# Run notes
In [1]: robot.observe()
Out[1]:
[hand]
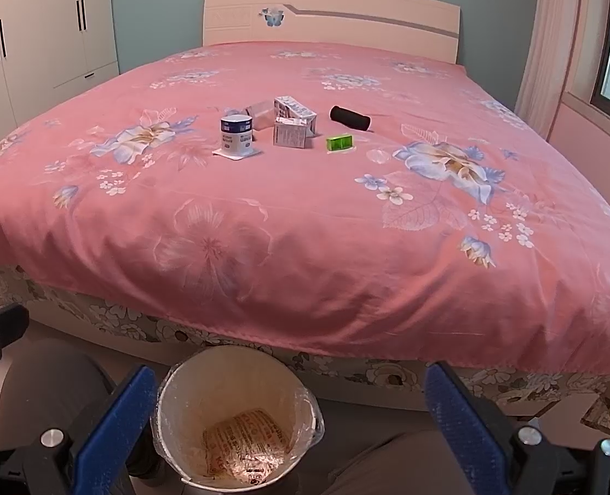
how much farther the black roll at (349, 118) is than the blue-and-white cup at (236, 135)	0.17 m
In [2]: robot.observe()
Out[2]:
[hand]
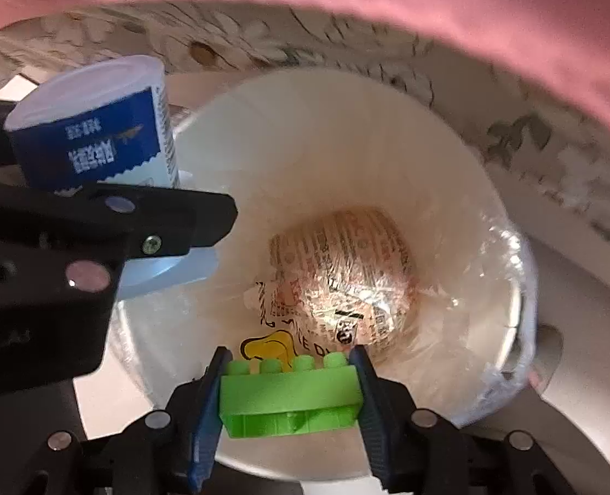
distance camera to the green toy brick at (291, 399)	0.09 m
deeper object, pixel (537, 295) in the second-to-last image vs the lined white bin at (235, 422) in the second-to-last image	The lined white bin at (235, 422) in the second-to-last image
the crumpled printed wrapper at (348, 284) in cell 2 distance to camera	0.44 m
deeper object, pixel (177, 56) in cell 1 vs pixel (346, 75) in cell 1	Pixel (177, 56) in cell 1
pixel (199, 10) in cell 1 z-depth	1.98 m
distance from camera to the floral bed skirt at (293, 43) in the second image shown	0.16 m
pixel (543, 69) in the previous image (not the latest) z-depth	1.50 m
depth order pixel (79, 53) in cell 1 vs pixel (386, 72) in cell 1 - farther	Pixel (79, 53) in cell 1
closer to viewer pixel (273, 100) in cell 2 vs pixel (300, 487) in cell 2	Pixel (273, 100) in cell 2
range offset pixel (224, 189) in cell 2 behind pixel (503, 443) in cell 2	0.21 m
